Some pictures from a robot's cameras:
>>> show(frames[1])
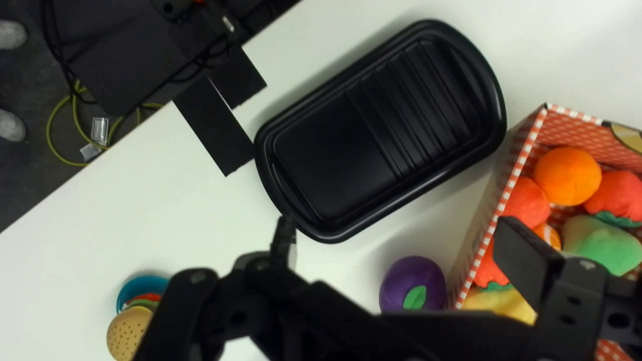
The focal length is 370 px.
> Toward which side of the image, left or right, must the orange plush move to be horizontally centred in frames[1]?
left
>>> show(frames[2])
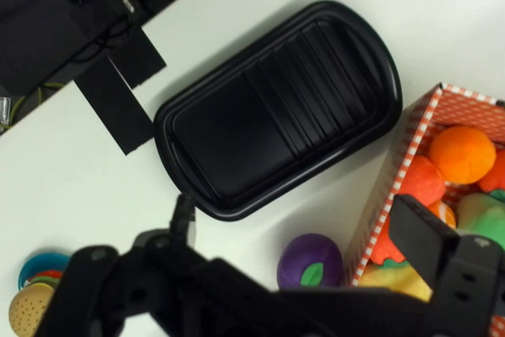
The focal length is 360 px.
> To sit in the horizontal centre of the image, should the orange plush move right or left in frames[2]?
left
